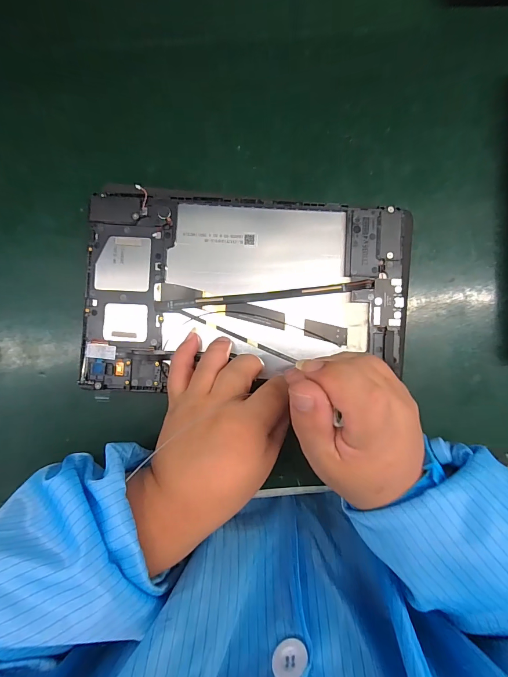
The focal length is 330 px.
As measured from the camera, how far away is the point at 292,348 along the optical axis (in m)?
0.26

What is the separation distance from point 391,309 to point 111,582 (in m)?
0.25

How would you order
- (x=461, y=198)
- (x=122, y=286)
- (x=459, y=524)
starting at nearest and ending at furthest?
1. (x=459, y=524)
2. (x=122, y=286)
3. (x=461, y=198)

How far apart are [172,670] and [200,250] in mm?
247

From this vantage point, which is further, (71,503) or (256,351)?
(256,351)

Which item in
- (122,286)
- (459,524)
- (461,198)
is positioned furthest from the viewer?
(461,198)

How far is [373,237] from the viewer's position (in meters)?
0.26

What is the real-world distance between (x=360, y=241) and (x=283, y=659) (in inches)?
10.50

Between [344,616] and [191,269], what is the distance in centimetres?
25.1

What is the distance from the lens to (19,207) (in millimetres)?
281

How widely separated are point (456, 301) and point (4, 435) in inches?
15.50

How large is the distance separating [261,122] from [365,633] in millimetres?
375

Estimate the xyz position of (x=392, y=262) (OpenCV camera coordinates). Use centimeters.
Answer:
(10.7, -5.9, 25.6)

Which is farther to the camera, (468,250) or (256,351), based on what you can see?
(468,250)

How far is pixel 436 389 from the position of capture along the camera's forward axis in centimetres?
28.2

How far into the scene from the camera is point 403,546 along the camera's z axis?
18.5 cm

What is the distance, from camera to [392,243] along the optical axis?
0.26 meters

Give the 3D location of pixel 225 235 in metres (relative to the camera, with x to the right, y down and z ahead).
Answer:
(-0.022, -0.080, 0.257)

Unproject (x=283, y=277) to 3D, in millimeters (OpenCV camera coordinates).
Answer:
(23, -47, 257)

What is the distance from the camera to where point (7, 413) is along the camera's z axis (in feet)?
0.90

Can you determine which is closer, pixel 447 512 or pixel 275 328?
pixel 447 512

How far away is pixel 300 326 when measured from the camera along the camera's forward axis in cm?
25.6

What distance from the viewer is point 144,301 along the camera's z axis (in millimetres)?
253
